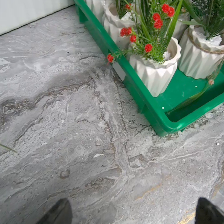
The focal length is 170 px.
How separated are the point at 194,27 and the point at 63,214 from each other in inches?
13.20

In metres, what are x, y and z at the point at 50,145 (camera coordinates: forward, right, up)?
(0.270, -0.089, -0.047)

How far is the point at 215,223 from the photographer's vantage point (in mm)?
69

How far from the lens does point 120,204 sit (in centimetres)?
23.3

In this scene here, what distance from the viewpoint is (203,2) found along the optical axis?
28.0 cm

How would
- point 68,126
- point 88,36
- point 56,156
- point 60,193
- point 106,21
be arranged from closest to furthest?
point 60,193
point 56,156
point 68,126
point 106,21
point 88,36

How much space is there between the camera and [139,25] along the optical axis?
0.206 metres

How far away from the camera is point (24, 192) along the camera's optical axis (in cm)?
23.9

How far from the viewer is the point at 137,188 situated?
243 mm

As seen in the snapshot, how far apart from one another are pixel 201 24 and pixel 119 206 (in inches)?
12.17

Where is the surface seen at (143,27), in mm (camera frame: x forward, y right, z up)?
(199, 38, 93)

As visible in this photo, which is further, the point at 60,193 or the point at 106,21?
the point at 106,21

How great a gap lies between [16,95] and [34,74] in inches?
1.89

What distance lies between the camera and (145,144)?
0.275 metres

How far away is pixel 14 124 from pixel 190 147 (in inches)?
11.04

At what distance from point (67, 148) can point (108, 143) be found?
0.061 meters

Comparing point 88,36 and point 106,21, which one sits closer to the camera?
point 106,21

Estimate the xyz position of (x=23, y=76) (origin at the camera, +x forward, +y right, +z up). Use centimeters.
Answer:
(33.0, -15.3, 5.9)

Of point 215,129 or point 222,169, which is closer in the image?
point 222,169

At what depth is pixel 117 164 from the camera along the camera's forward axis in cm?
25.8

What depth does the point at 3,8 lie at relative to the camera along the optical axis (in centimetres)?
33.8

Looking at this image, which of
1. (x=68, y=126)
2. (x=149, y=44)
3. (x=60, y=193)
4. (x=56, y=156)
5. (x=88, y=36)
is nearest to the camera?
(x=149, y=44)

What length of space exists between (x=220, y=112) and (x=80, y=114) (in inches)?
10.40
